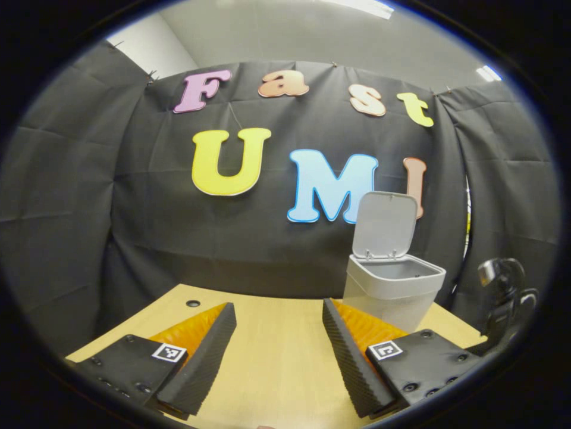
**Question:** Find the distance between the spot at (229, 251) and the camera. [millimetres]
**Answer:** approx. 762 mm

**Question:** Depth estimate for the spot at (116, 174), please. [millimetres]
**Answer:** approx. 724 mm

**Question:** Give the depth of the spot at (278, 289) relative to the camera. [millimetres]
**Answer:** approx. 773 mm

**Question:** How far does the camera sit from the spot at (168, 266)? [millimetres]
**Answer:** approx. 765 mm

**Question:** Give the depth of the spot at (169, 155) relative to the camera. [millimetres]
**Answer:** approx. 752 mm

